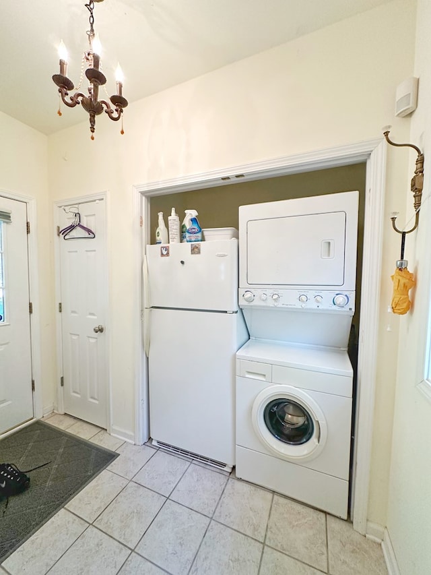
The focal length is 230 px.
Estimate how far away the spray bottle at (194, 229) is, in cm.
168.1
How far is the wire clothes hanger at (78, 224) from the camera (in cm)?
213.1
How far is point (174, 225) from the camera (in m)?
1.775
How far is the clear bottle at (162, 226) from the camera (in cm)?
182.8
